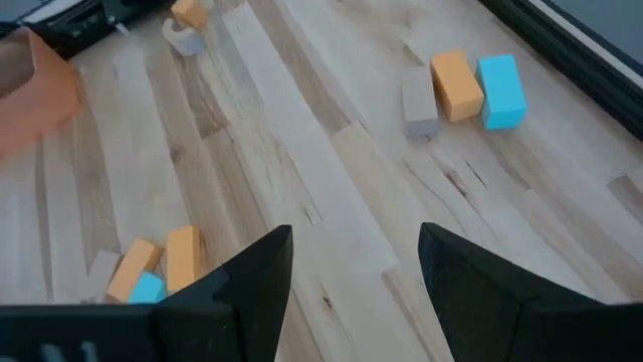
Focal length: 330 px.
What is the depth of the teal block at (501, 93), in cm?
30.7
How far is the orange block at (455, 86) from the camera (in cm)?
32.5
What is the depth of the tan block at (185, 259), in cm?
34.0
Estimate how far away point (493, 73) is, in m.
0.297
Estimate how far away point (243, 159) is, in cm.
36.6
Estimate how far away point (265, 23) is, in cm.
44.0
